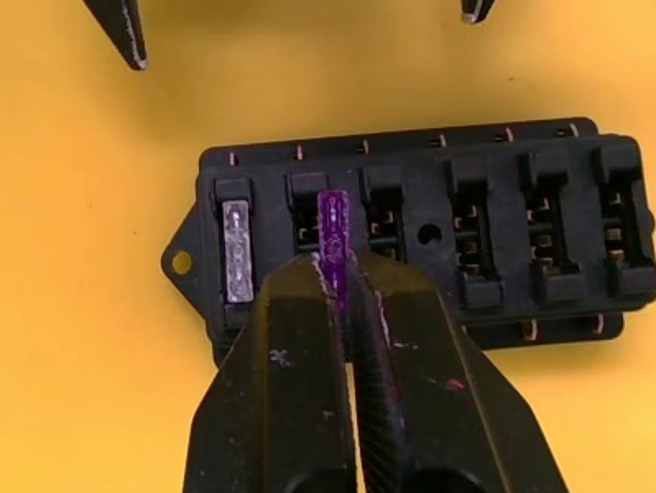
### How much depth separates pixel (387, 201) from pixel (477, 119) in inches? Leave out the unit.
1

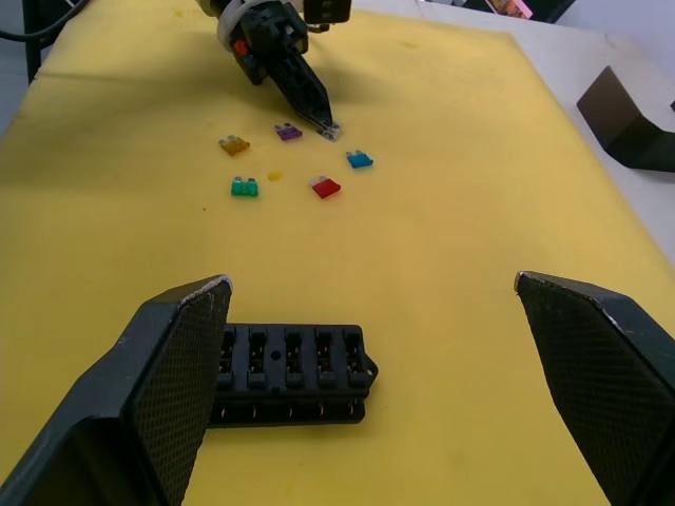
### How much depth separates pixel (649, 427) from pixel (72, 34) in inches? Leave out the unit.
12

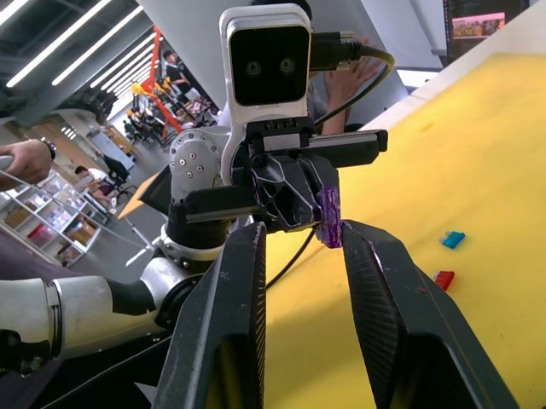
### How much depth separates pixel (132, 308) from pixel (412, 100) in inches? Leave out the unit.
16

